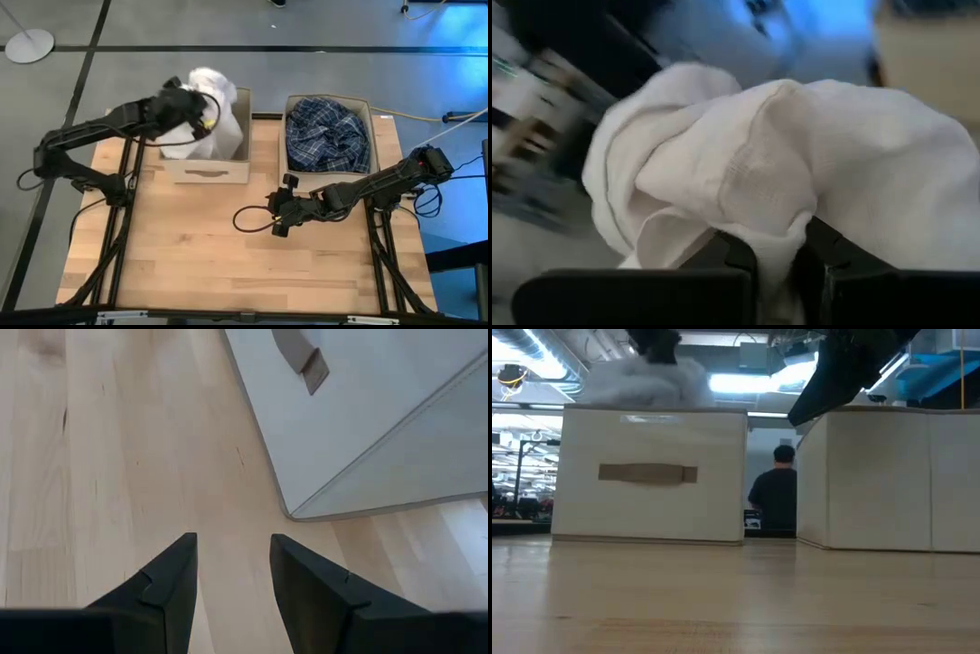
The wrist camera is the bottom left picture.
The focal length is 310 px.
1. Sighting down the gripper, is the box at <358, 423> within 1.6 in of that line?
nope
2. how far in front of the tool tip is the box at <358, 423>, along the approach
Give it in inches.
roughly 3.8 in
